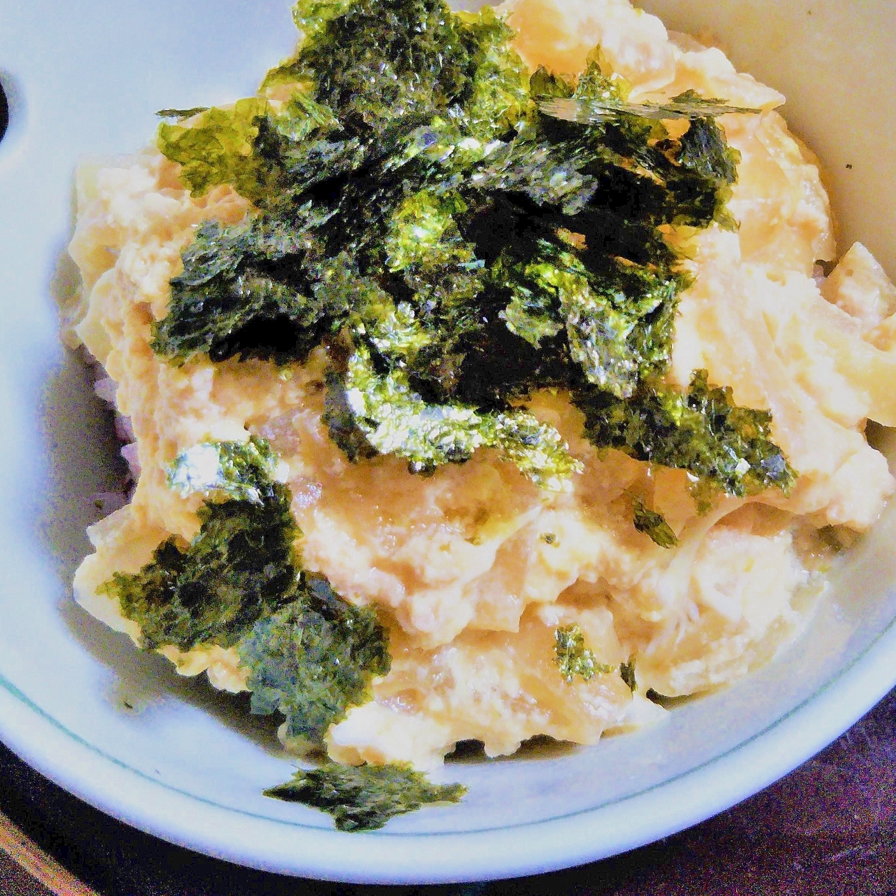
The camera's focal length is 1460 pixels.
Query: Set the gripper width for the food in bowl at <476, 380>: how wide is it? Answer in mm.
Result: 116 millimetres
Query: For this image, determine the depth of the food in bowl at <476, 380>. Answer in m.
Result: 0.198 metres
